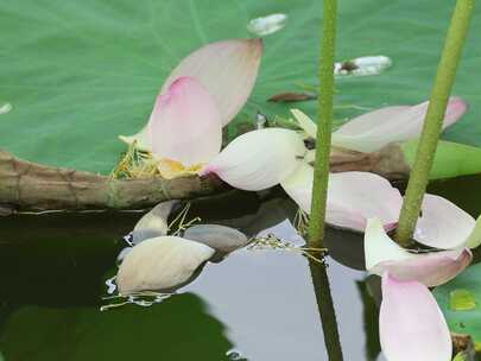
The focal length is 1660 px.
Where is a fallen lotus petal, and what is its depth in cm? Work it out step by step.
Position in the image: (383, 126)
Endpoints: (310, 135), (464, 112)
Apparent size = √((464 - 310)² + (135 - 112)²) = 156 px
Physical size ≈ 8.8 cm
Distance from the camera = focal length × physical size / apparent size = 1660 × 8.8 / 156 = 93.6 cm
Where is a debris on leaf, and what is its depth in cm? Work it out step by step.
Position in the image: (362, 65)
Endpoints: (334, 70), (391, 62)
Apparent size = √((391 - 334)² + (70 - 62)²) = 58 px
Physical size ≈ 3.5 cm
Distance from the camera = focal length × physical size / apparent size = 1660 × 3.5 / 58 = 100.2 cm
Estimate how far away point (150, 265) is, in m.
0.857
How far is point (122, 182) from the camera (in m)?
0.913
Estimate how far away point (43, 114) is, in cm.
96.2
